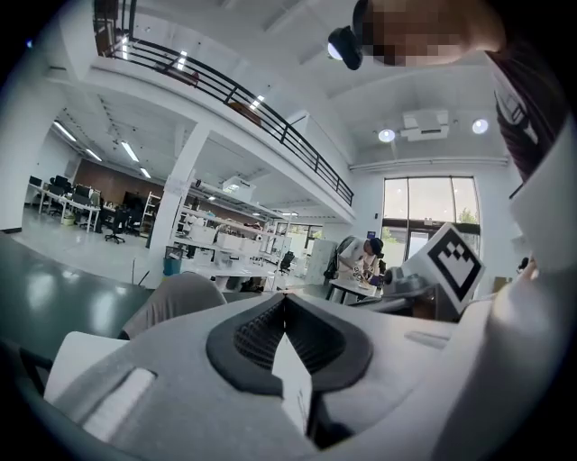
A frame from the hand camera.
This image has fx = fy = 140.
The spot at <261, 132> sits 2.01 metres from the camera.
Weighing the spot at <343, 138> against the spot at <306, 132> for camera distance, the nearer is the spot at <306, 132>.
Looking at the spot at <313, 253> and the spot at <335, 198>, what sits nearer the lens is the spot at <335, 198>.
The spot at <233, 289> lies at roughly 2.37 metres from the camera.
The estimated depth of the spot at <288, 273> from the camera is 6.04 metres.
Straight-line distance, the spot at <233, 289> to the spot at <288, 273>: 3.92 metres.
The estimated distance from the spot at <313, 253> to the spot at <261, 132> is 4.63 metres.
